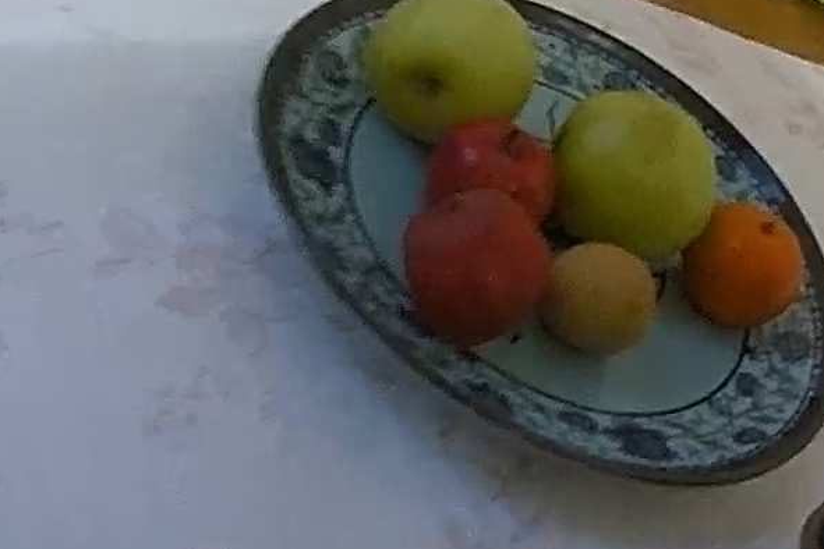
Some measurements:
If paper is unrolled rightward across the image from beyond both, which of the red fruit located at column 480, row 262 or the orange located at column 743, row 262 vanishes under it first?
The red fruit
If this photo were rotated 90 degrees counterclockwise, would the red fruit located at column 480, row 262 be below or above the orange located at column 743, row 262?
Below
